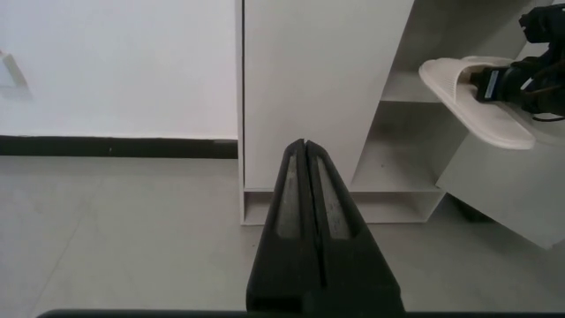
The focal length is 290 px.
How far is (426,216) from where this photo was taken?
89.2cm

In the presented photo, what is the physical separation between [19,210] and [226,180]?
0.580m

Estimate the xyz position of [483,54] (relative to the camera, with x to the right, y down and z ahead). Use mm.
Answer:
(464, -249, 646)

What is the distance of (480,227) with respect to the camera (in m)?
0.918

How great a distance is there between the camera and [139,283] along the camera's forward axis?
691 mm

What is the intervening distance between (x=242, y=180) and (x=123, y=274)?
1.243 feet

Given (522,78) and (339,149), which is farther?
(339,149)

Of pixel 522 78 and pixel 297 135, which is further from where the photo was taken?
pixel 297 135

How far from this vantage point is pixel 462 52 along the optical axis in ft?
2.327

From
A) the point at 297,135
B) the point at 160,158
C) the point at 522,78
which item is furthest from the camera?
the point at 160,158

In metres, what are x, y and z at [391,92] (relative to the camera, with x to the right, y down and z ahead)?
(0.246, -0.157, 0.635)

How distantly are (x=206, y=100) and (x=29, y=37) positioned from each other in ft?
1.489

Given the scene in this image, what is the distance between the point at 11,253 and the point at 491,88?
1091mm

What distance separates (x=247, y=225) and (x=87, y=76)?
61.0 cm

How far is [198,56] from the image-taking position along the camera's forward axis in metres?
0.773

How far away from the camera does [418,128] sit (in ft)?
2.913

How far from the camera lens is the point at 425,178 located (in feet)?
2.654

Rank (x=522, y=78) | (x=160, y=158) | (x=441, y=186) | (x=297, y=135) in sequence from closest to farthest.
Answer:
(x=522, y=78)
(x=297, y=135)
(x=441, y=186)
(x=160, y=158)

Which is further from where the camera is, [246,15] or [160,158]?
[160,158]

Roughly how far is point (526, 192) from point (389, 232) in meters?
0.365

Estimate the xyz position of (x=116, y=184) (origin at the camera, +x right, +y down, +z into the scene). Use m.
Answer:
(-0.512, 0.068, 0.882)

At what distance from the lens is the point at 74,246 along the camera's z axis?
2.419 feet

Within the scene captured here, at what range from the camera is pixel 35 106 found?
81.7cm
